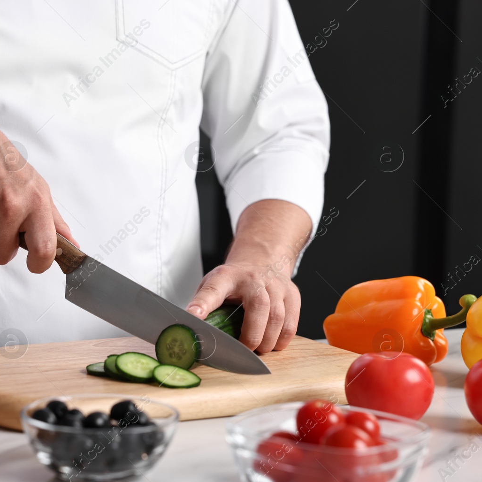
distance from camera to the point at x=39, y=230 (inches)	38.5
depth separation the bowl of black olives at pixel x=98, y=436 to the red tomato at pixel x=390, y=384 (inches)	5.9
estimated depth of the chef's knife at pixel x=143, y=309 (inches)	39.8
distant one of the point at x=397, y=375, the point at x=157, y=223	point at x=157, y=223
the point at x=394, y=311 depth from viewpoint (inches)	44.0
